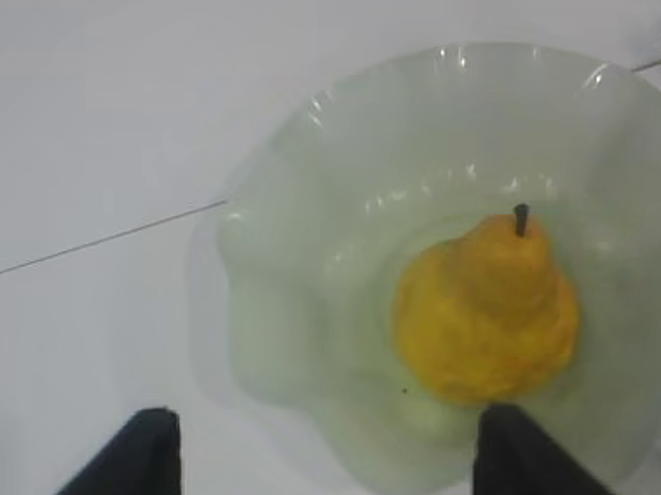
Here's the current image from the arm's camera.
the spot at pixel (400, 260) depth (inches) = 16.2
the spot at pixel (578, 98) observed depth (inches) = 15.7
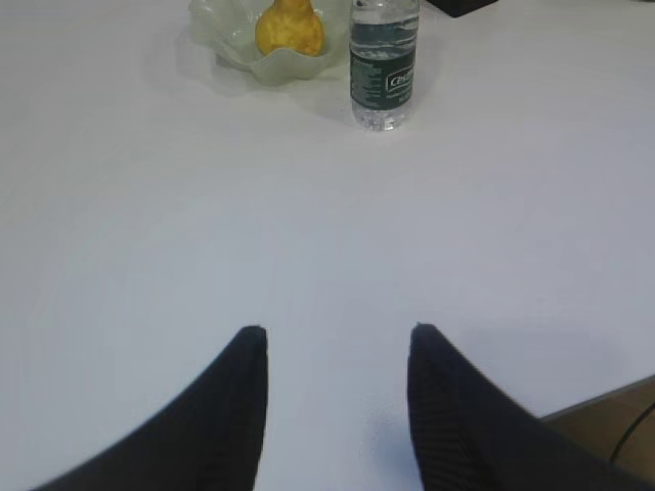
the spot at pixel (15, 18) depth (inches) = 27.6
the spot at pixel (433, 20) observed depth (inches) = 24.7
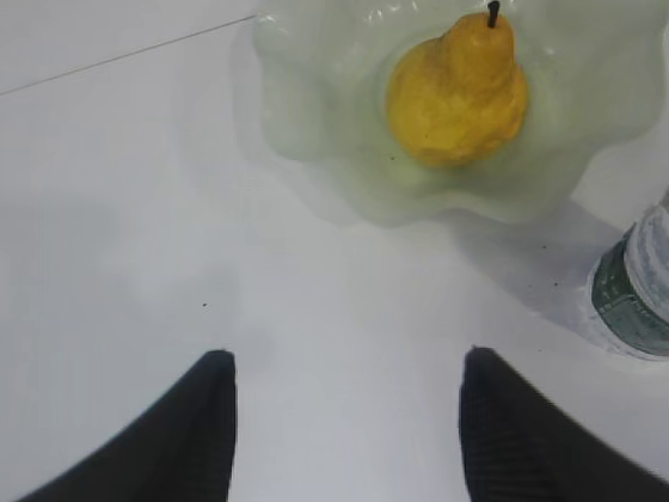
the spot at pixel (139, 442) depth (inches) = 3.3
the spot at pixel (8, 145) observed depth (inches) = 15.8
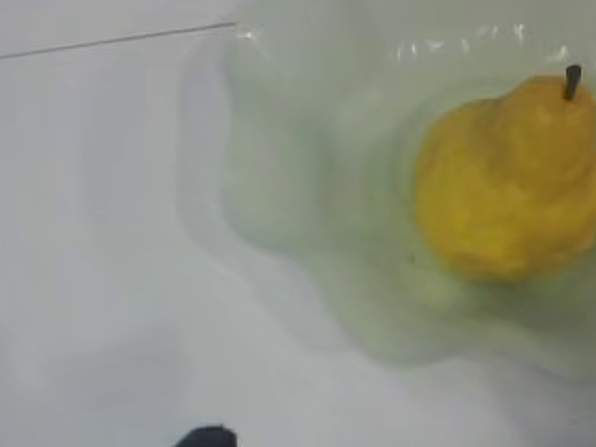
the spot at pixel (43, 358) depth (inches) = 14.5
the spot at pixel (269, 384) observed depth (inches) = 13.8
